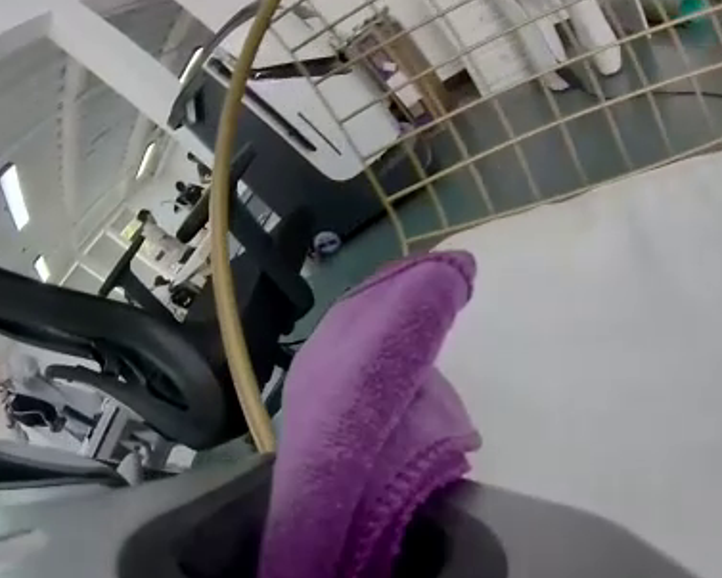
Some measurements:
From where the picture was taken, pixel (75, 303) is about 260 mm away.
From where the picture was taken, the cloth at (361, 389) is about 65 mm away.
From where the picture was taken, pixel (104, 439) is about 864 mm away.
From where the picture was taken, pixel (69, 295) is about 254 mm away.
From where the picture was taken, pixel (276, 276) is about 480 mm away.
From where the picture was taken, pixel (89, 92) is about 1810 mm away.
